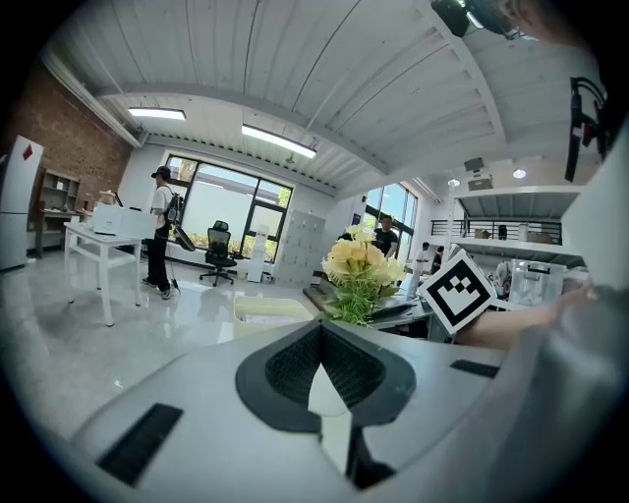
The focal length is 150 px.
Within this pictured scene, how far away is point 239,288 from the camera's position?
253.1 centimetres

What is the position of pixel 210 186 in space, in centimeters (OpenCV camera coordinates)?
(-261.9, -155.5, 303.9)

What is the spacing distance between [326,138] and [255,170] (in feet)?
7.136

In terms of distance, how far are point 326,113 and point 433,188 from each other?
6.182m

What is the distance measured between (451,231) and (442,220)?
21.303ft

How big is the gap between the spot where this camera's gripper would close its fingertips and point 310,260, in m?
3.449

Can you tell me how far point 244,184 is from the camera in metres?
3.375

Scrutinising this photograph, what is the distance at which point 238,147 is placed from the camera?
2.730 meters

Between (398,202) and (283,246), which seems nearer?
(283,246)

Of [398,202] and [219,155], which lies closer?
[219,155]

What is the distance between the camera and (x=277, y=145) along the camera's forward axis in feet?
8.384

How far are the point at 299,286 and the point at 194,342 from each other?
260.4cm

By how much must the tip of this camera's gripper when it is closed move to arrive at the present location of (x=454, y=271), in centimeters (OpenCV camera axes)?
(14.0, -2.9, 1.6)

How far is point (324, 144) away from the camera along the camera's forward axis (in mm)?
2300

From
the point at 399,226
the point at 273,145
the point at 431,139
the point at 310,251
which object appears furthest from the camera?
the point at 399,226

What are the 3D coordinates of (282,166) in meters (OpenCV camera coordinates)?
(-0.862, -2.066, 3.373)

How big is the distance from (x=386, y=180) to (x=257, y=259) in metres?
3.088

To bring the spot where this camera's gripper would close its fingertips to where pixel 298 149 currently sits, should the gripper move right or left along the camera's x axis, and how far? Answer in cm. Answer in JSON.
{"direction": "left", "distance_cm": 29.7}

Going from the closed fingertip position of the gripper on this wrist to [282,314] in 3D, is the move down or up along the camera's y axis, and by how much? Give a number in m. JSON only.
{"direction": "down", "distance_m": 0.145}

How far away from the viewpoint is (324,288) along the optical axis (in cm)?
358.9

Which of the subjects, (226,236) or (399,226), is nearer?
(226,236)

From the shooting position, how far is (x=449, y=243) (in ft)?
3.323

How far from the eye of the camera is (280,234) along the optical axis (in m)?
3.895

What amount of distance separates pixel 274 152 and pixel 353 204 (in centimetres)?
270.5

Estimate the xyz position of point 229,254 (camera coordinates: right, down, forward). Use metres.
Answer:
(-2.056, 0.138, 3.185)

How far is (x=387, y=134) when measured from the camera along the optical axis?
1671 millimetres

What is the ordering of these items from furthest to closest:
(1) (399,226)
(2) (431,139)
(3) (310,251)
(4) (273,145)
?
(1) (399,226) > (3) (310,251) > (4) (273,145) > (2) (431,139)
